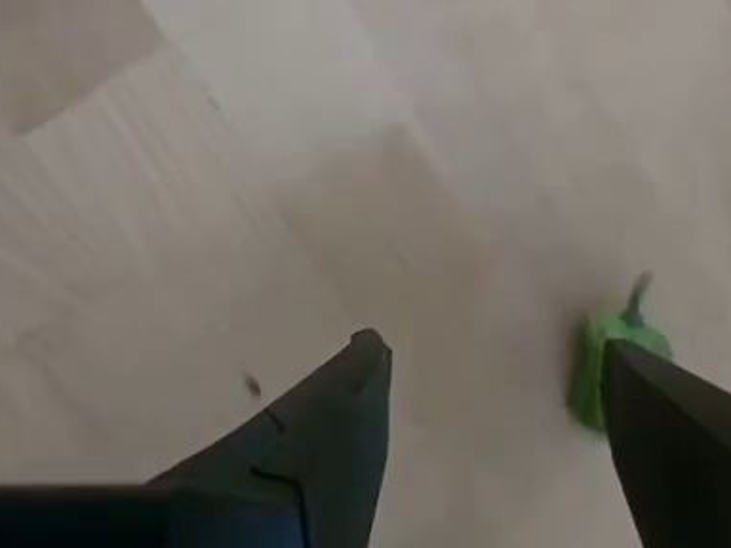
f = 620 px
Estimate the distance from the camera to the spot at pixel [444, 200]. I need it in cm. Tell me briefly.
Close to 17.3 centimetres.

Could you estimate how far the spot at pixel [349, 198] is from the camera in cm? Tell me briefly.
17.5 centimetres.

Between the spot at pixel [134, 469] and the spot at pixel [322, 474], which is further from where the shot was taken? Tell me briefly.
Probably the spot at pixel [134, 469].

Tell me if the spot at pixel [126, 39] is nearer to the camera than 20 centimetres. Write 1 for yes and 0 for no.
1

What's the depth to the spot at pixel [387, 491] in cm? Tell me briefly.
Roughly 18.6 centimetres.

